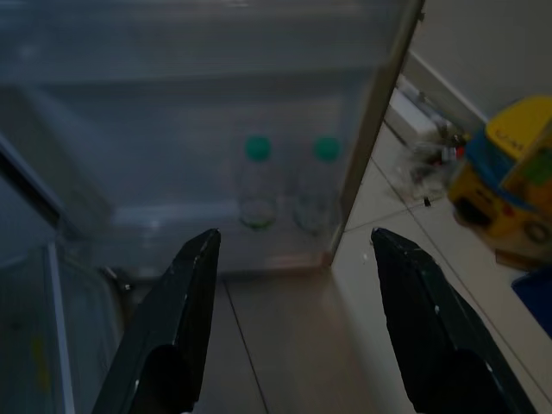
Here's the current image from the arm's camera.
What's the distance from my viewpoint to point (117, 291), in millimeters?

762 millimeters

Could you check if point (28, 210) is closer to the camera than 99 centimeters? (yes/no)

Yes

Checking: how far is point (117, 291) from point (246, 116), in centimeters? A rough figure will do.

55 centimeters

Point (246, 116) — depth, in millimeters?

411 millimeters

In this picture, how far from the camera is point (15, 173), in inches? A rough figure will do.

17 inches

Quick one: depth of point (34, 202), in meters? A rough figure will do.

0.47 meters

